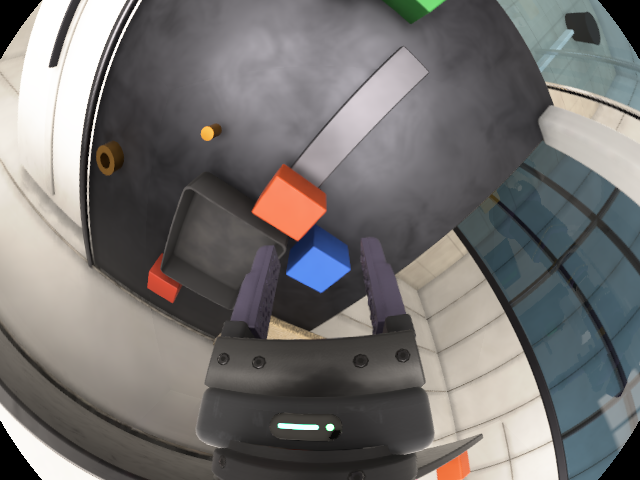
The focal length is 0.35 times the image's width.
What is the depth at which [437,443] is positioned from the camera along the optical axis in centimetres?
66.5

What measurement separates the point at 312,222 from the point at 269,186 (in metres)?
0.057

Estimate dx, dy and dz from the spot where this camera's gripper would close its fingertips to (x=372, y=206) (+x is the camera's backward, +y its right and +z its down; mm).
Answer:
(-145, 68, -50)

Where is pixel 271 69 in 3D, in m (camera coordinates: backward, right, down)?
(-0.177, -0.050, -0.175)

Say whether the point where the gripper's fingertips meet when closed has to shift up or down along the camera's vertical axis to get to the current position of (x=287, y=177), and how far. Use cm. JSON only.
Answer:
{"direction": "up", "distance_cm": 6.8}

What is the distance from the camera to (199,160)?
0.236 meters

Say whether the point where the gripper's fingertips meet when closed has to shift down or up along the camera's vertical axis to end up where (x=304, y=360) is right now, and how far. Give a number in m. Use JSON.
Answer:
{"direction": "down", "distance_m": 0.029}

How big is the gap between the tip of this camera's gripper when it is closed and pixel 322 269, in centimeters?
14.7

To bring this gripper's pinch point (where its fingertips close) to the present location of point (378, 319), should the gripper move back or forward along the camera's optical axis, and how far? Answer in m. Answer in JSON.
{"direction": "back", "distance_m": 0.050}

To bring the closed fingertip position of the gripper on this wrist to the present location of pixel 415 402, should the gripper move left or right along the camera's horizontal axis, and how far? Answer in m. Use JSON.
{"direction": "right", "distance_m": 0.027}

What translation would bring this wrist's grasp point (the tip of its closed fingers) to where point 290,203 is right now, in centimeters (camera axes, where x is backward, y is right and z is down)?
(-8.2, -2.8, -4.3)

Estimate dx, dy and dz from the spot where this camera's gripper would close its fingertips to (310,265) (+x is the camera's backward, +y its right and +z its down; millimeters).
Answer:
(-140, -11, 24)

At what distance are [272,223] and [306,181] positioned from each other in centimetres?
5.8

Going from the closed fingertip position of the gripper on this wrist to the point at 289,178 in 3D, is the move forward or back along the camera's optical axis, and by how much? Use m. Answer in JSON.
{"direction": "forward", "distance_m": 0.079}

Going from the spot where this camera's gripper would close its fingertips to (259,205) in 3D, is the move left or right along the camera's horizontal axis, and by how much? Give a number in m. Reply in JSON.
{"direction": "left", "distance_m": 0.059}

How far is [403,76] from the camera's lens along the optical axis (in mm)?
169

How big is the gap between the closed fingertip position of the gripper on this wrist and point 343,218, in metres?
0.164

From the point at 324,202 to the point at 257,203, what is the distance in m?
0.068

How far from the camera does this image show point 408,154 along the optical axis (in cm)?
23.2

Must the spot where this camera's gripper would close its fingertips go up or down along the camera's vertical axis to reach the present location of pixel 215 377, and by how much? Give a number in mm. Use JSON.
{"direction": "down", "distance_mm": 37}
